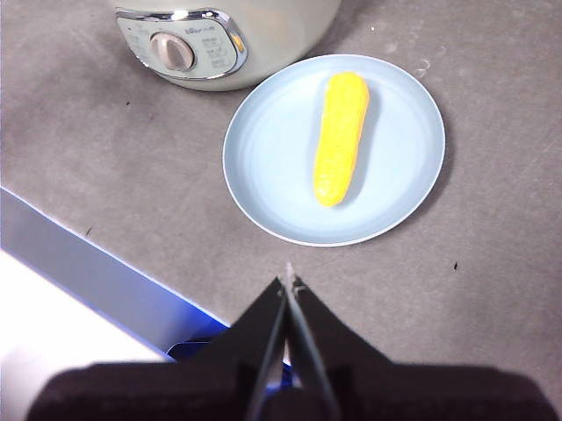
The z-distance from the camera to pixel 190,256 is 14.6 inches.
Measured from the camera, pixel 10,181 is 17.8 inches away.
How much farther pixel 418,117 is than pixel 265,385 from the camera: 10.9 inches.
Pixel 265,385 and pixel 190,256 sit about 11.7 inches from each other.
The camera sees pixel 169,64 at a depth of 14.6 inches.
